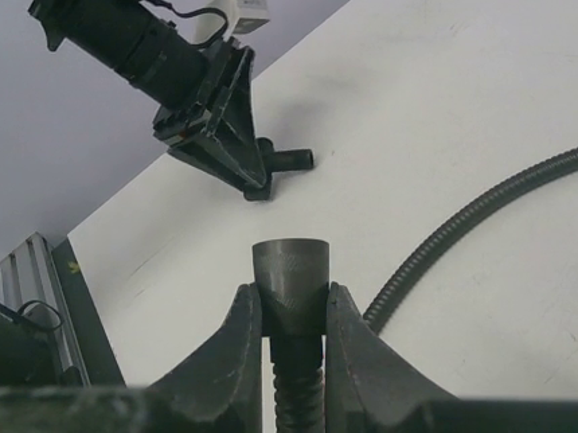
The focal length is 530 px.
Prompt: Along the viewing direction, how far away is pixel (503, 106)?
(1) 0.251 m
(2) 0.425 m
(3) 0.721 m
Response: (2) 0.425 m

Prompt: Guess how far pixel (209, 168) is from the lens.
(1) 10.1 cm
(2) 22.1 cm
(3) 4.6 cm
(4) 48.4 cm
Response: (4) 48.4 cm

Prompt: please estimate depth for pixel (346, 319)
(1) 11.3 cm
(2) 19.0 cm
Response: (1) 11.3 cm

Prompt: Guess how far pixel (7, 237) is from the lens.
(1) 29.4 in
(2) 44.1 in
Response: (1) 29.4 in

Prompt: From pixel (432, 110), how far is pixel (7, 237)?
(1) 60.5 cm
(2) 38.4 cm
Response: (1) 60.5 cm

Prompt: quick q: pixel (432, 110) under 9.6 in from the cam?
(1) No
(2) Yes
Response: (1) No

